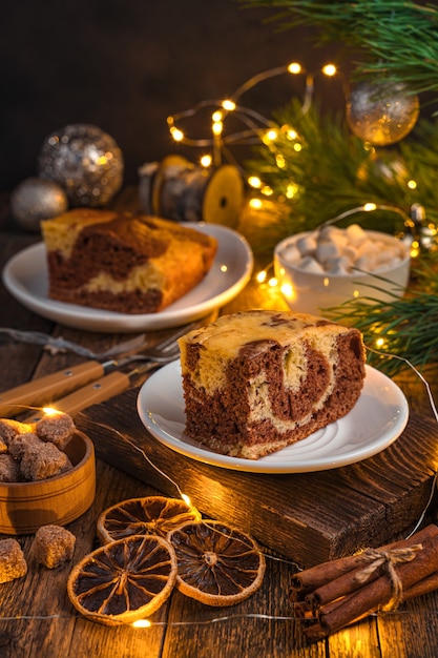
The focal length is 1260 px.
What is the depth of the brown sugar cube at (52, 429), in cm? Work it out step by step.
Edge pixels: (37, 421), (71, 437)
True span ≈ 2.3 cm
Span in pixels = √((71 - 37)² + (437 - 421)²) = 38 px
Distance = focal length · true span / span in pixels = 1260 · 2.3 / 38 = 76.3 cm
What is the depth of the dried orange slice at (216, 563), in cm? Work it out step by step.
Edge pixels: (176, 563), (265, 563)
True span ≈ 5.1 cm
Span in pixels = 265 - 176 = 89 px
Distance = focal length · true span / span in pixels = 1260 · 5.1 / 89 = 72.2 cm
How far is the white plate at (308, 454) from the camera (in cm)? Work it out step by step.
Edge pixels: (137, 415), (408, 422)
True span ≈ 17.4 cm
Span in pixels = √((408 - 137)² + (422 - 415)²) = 271 px
Distance = focal length · true span / span in pixels = 1260 · 17.4 / 271 = 80.9 cm
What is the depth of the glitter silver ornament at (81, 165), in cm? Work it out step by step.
Edge pixels: (38, 165), (123, 165)
True span ≈ 9.2 cm
Span in pixels = 123 - 38 = 85 px
Distance = focal length · true span / span in pixels = 1260 · 9.2 / 85 = 136.4 cm
